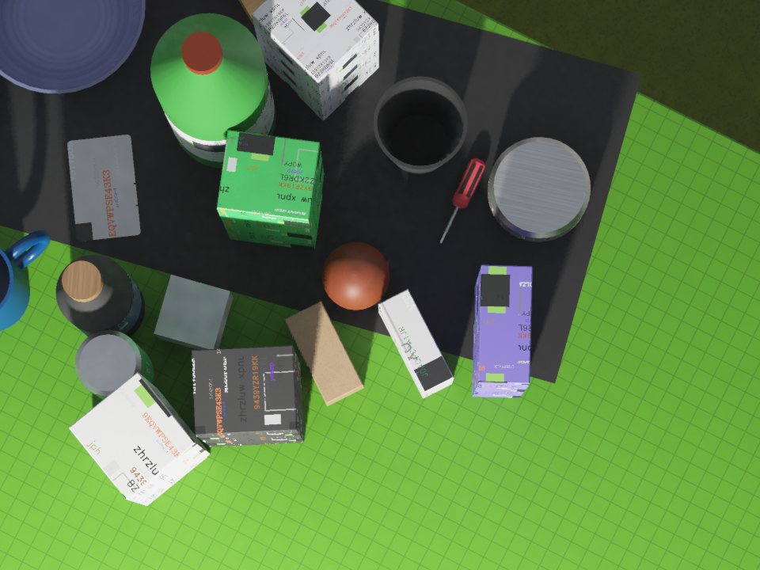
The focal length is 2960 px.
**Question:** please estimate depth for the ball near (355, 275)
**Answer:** Roughly 8 ft

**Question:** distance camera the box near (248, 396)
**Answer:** Roughly 7 ft

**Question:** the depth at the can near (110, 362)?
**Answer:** Roughly 8 ft

